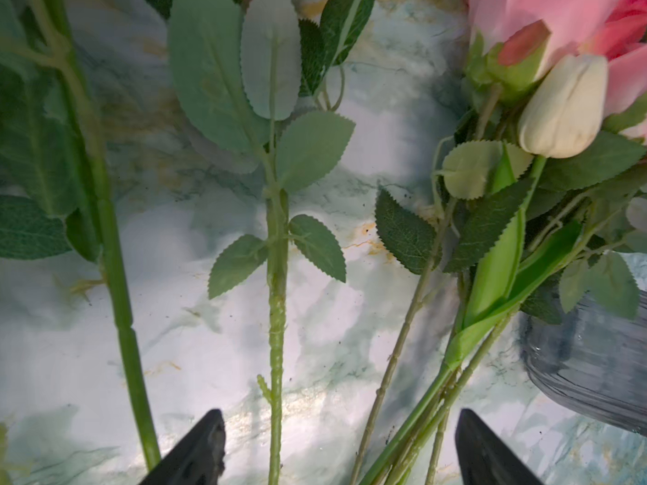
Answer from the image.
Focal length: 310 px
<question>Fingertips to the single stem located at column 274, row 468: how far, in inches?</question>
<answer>3.3in away.</answer>
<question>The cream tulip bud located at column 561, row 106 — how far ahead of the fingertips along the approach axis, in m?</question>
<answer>Around 0.099m to go.</answer>
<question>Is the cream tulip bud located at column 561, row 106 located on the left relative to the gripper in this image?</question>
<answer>no</answer>
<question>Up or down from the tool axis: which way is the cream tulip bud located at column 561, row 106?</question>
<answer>It's up in the gripper's frame.</answer>
